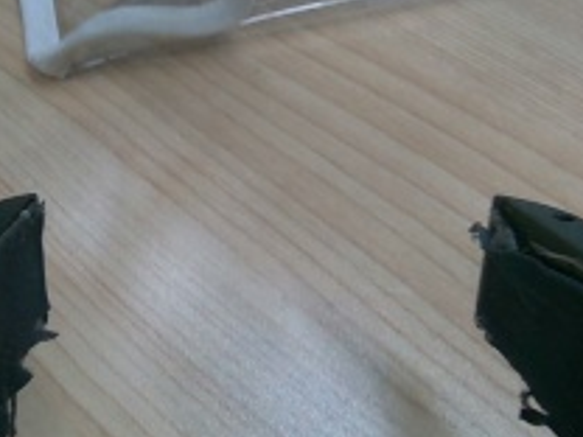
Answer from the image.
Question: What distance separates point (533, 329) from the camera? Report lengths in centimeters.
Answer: 8.7 centimeters.

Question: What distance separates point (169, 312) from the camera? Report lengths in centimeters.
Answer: 13.4 centimeters.

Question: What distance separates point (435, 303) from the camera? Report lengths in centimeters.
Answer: 14.0 centimeters.

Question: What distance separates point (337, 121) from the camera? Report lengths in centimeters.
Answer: 16.8 centimeters.

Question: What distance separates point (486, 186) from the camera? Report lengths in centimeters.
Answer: 15.9 centimeters.

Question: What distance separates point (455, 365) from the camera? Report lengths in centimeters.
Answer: 13.3 centimeters.

